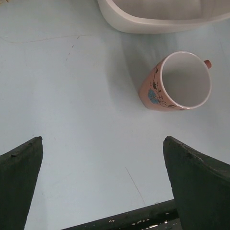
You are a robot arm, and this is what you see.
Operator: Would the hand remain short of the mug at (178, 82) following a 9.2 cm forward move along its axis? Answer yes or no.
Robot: yes
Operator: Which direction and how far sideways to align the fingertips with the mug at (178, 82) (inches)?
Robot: 4.9 in right
